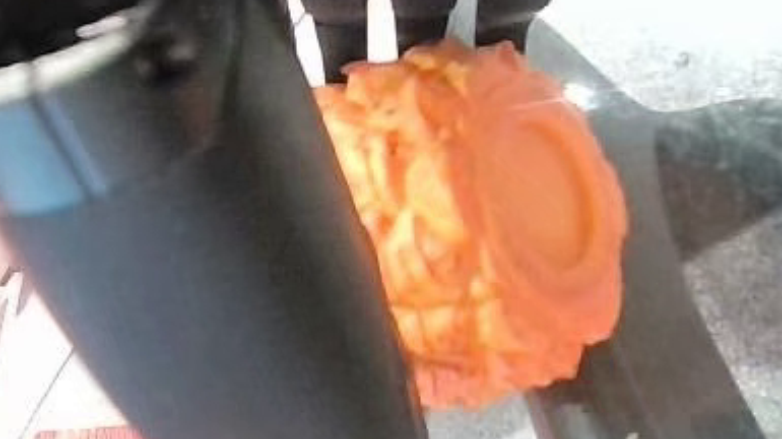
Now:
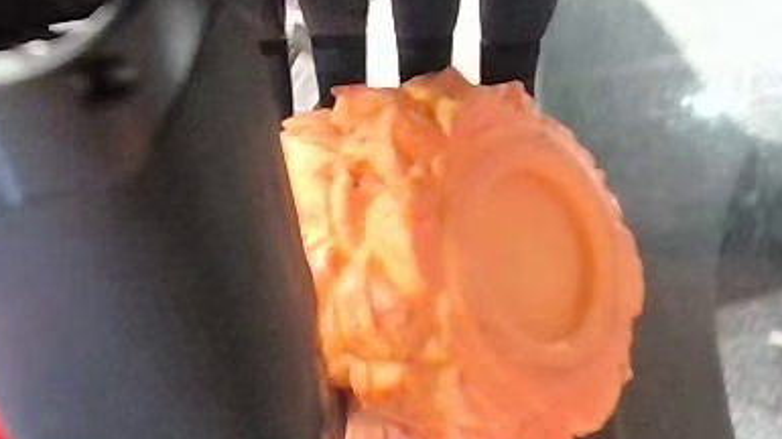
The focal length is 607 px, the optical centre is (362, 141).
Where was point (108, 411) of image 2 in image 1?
moved
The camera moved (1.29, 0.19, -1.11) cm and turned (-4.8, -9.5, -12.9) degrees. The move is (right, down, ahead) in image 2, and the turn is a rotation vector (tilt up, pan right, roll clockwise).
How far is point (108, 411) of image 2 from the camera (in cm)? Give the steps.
Same point in image 1: it moved, so can't triangulate
Depth by eye ≈ 6.5 cm
